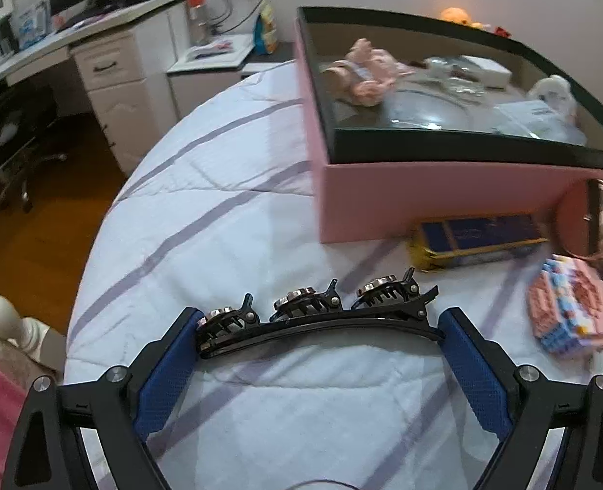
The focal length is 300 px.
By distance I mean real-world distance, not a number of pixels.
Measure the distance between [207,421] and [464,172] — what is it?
0.136m

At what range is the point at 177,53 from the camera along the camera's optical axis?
96.1 centimetres

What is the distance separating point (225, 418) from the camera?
9.1 cm

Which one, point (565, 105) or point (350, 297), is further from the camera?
point (565, 105)

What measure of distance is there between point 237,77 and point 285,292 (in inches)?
41.76

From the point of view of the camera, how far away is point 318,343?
0.109 meters

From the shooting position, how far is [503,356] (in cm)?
7.2

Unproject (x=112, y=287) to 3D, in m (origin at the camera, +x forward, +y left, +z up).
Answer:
(0.120, 0.088, -0.021)

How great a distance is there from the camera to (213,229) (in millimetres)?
139

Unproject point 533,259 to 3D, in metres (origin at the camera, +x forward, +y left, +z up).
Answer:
(0.128, -0.125, -0.010)

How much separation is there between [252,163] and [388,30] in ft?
0.714

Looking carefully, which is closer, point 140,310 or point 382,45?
point 140,310

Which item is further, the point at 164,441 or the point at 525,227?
the point at 525,227

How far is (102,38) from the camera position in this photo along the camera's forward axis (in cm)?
65.5

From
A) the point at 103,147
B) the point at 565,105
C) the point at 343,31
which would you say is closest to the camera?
the point at 565,105

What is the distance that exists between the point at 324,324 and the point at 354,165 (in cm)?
5.7

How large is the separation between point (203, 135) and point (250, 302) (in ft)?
0.418

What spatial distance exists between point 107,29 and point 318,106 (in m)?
1.065

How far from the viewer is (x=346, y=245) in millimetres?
136

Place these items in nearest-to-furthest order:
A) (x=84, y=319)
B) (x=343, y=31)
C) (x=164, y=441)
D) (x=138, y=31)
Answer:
(x=164, y=441), (x=84, y=319), (x=343, y=31), (x=138, y=31)

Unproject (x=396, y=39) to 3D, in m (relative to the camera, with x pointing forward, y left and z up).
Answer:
(0.246, -0.095, 0.211)

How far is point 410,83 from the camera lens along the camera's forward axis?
23.1 centimetres

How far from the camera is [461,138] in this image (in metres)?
0.095
